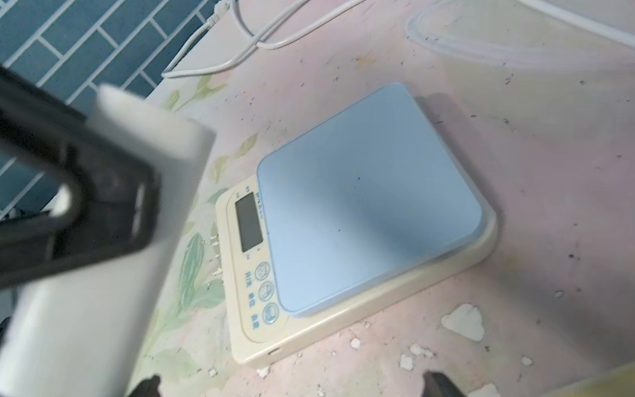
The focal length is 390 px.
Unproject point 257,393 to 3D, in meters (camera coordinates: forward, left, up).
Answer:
(0.255, 0.039, -0.114)

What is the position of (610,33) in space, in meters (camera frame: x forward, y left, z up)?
(0.265, -0.188, 0.101)

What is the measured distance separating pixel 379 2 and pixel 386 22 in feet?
0.11

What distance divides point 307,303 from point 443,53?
0.22 m

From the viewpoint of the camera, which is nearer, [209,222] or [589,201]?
[589,201]

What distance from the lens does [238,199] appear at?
0.31m

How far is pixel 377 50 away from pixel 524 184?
177 mm

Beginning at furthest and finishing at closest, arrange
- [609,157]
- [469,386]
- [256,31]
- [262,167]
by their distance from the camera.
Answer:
[256,31]
[262,167]
[609,157]
[469,386]

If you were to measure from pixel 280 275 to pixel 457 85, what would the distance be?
186 millimetres

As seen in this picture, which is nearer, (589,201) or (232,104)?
(589,201)

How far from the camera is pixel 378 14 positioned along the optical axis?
0.38 m

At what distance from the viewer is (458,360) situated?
0.22 m

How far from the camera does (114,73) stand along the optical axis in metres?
0.54

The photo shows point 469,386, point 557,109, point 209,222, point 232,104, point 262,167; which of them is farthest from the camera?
point 232,104

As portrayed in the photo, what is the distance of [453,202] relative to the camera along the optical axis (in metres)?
0.22

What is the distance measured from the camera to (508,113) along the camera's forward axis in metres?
0.27

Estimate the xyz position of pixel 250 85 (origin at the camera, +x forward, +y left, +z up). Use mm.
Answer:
(422, 76, 117)

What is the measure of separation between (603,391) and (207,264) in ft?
0.84

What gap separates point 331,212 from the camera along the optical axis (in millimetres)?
251

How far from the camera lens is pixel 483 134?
27.1cm

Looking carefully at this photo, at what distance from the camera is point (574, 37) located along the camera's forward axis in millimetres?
277

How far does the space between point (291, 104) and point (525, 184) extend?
0.693 ft
